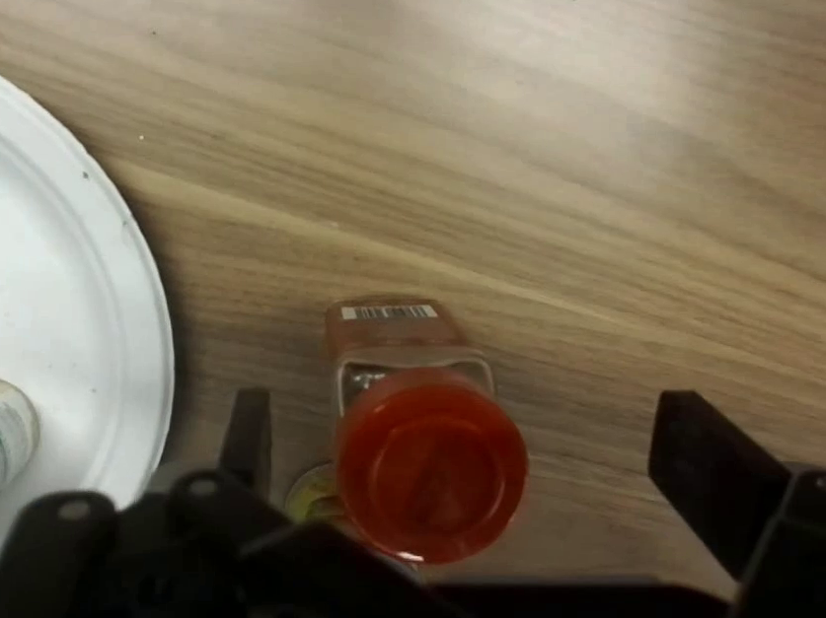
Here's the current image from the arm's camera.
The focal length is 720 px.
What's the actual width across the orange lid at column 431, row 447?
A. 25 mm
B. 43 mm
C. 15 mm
B
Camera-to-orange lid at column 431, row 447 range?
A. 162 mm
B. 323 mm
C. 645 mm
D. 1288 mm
A
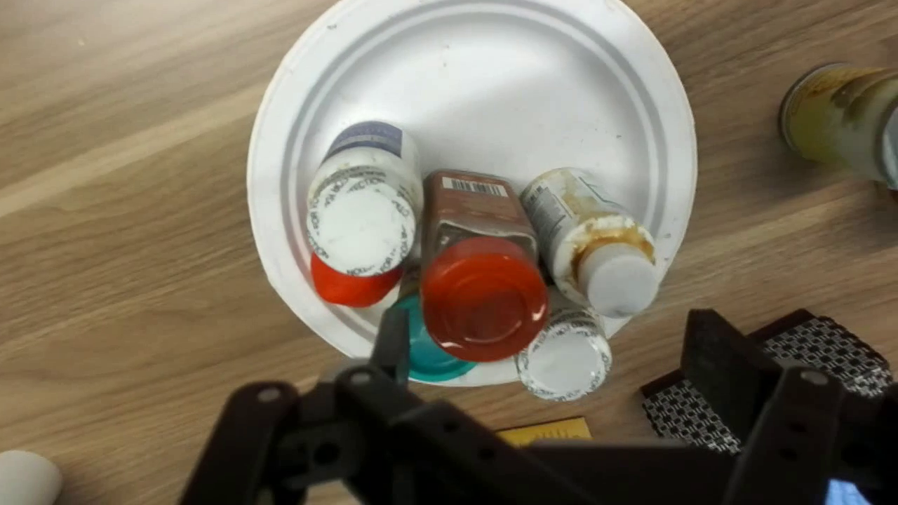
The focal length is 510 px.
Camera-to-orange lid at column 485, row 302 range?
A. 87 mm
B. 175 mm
B
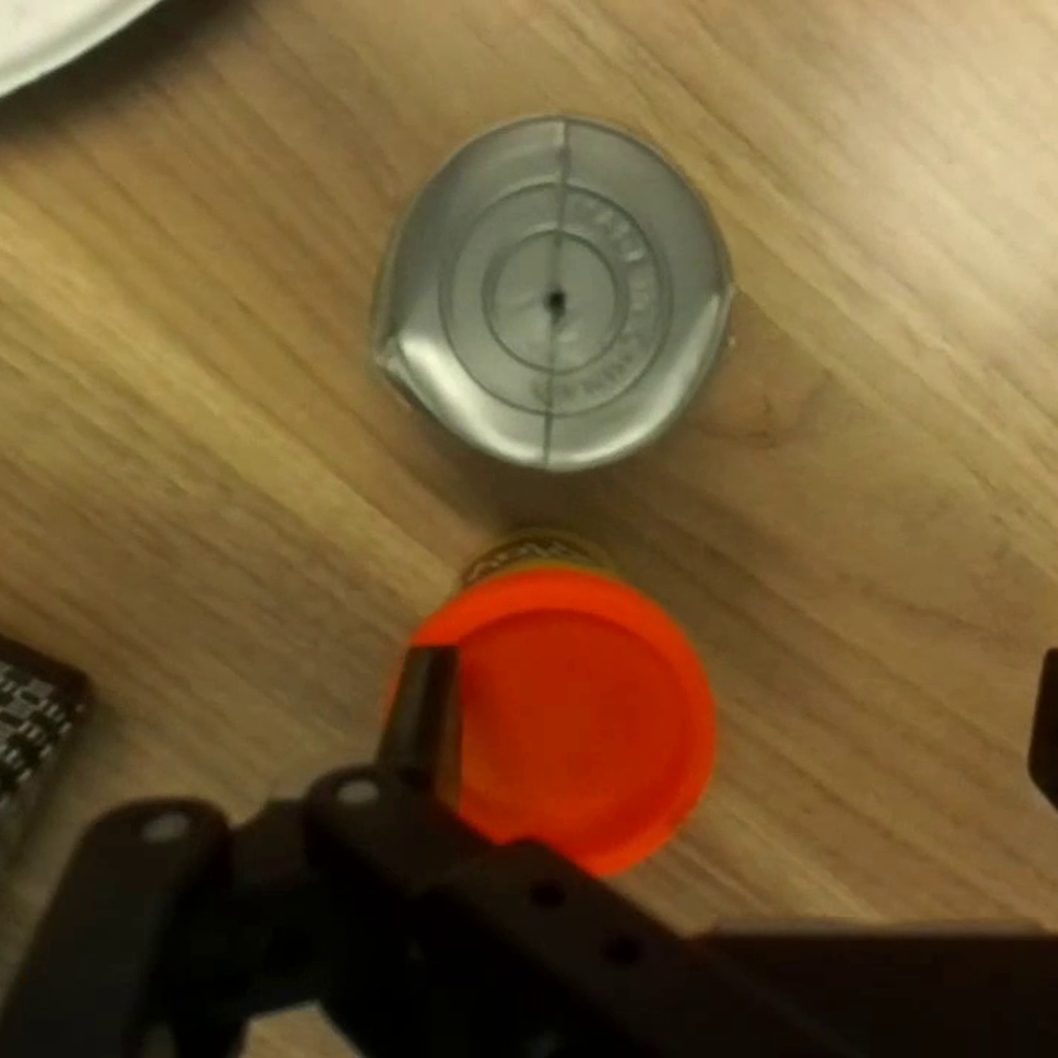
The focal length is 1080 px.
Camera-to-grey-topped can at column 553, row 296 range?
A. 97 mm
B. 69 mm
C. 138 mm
C
